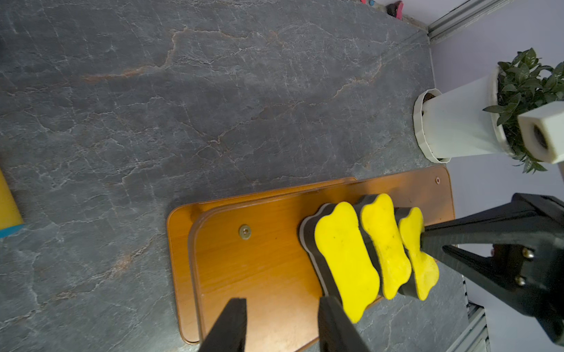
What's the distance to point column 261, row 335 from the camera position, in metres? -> 0.134 metres
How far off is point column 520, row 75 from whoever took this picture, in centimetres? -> 36.3 centimetres
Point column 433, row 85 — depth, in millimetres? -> 590 millimetres
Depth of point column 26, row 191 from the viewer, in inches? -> 7.4 inches
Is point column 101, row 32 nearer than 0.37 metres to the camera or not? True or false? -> True
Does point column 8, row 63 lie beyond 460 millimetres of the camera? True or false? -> False
